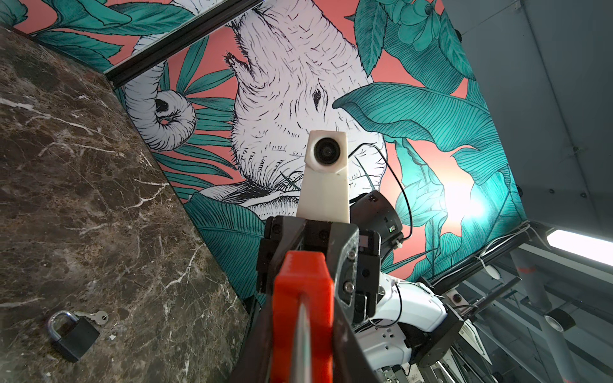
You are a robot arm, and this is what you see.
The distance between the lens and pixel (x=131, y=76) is 0.610 meters.
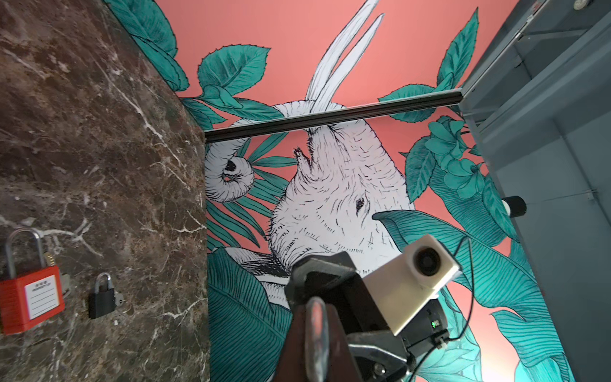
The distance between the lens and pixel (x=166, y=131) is 0.571 meters.
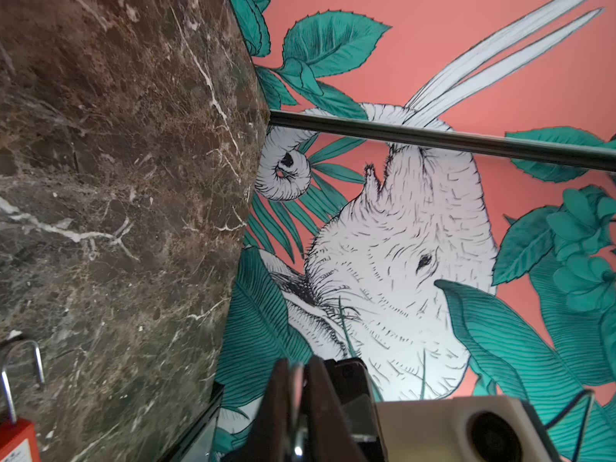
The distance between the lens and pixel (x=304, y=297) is 0.716 meters.
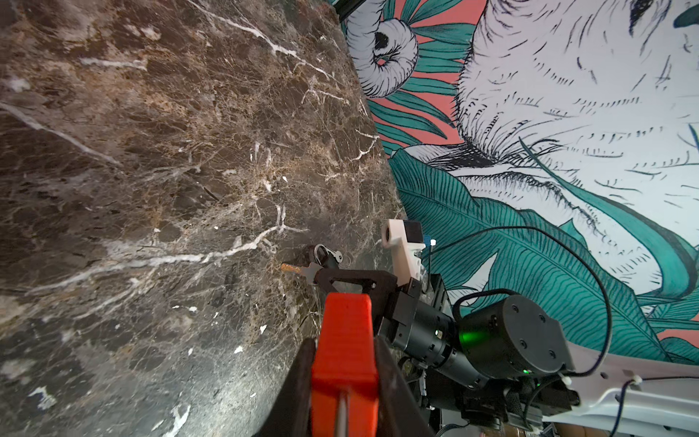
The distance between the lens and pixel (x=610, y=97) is 0.455 meters.
